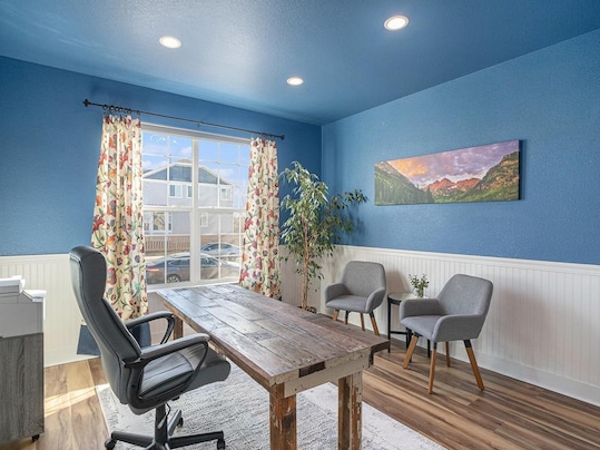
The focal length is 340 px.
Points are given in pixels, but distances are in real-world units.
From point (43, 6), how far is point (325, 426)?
3167 millimetres

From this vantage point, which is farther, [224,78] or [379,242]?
[379,242]

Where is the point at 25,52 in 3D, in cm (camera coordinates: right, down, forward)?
(-222, -139, 266)

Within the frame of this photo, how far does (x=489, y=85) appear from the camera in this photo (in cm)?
300

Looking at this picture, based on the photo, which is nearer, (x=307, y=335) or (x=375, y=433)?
(x=307, y=335)

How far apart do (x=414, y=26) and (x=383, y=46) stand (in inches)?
11.6

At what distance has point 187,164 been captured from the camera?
3.72 meters

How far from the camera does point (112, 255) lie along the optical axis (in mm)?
3015

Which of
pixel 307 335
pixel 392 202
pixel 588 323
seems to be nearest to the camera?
pixel 307 335

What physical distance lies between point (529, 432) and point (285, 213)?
318 centimetres

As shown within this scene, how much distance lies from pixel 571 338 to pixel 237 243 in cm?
324

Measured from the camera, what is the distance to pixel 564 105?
2.59 m

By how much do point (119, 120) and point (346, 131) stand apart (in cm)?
262

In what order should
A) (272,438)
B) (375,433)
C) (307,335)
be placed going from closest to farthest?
(272,438) → (307,335) → (375,433)

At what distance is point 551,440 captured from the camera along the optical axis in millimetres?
2001

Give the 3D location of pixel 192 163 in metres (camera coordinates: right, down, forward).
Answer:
(-1.21, -0.69, 3.74)

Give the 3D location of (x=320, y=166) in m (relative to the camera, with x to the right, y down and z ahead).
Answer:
(0.28, -0.82, 4.77)

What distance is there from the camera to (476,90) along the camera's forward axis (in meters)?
3.08

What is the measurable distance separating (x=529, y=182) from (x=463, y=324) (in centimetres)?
127

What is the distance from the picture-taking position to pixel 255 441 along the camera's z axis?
6.37 ft

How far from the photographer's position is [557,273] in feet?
8.58

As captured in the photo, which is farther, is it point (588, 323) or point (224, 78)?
point (224, 78)

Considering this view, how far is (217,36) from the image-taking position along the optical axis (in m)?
2.41
